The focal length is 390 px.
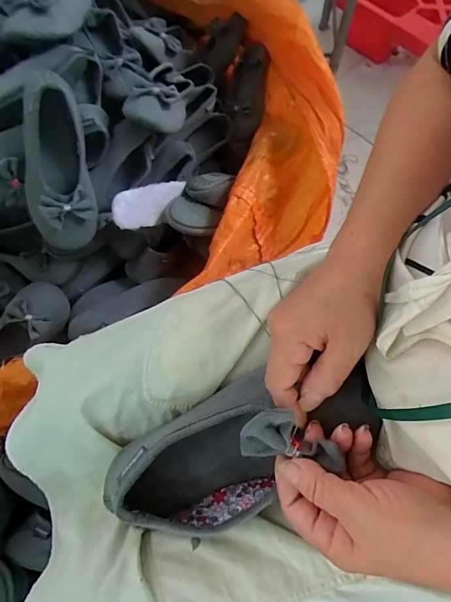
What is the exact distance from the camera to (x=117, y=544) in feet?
1.024

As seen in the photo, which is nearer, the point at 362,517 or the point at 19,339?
the point at 362,517

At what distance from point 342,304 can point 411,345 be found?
54mm

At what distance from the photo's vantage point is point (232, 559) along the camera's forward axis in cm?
29.6

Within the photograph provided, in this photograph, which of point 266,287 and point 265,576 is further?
point 266,287

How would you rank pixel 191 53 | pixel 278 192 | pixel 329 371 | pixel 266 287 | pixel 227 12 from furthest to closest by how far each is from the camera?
pixel 227 12, pixel 191 53, pixel 278 192, pixel 266 287, pixel 329 371

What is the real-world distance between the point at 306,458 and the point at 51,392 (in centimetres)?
22.4

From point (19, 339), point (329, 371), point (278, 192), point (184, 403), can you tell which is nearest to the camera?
point (329, 371)

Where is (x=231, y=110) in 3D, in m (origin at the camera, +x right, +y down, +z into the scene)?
(0.013, -0.440, 0.895)

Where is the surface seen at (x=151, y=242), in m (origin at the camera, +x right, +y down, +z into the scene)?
(-0.140, -0.112, 0.738)

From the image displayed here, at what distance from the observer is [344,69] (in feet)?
3.560

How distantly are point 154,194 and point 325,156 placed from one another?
31.8 cm

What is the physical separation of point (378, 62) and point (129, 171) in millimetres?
908

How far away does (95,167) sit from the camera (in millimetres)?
659

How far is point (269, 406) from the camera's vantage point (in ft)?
1.015

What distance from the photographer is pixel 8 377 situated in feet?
1.915

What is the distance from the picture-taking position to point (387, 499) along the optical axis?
0.750 ft

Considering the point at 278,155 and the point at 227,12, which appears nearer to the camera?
the point at 278,155

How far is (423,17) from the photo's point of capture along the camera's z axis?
108.0 cm

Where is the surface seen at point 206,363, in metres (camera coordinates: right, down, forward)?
(-0.017, 0.056, 0.348)

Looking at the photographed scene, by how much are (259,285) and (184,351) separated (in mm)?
101

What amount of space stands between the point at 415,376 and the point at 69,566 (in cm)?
31.1

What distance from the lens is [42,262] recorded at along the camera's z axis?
71.1 centimetres
